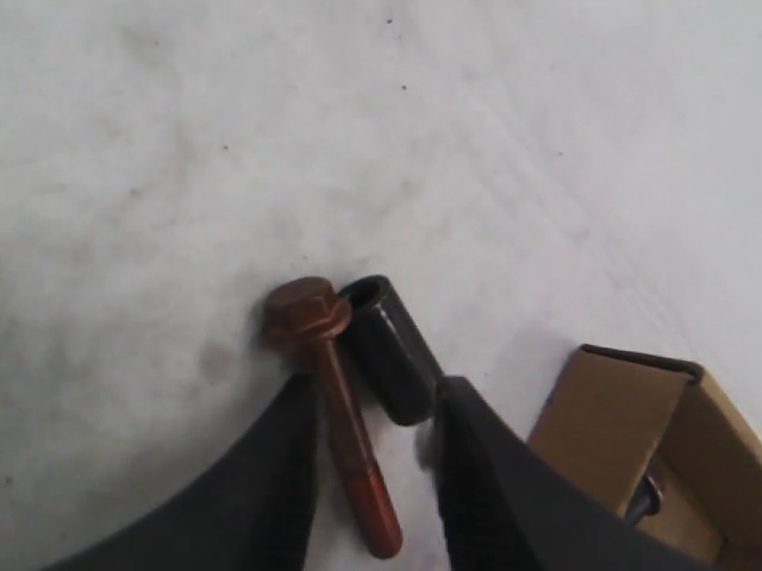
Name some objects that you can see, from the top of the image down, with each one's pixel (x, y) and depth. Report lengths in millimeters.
- red hex bolt: [304, 317]; 121 mm
- black plastic part: [385, 343]; 132 mm
- brown cardboard box: [610, 415]; 169 mm
- black plastic part: [645, 501]; 189 mm

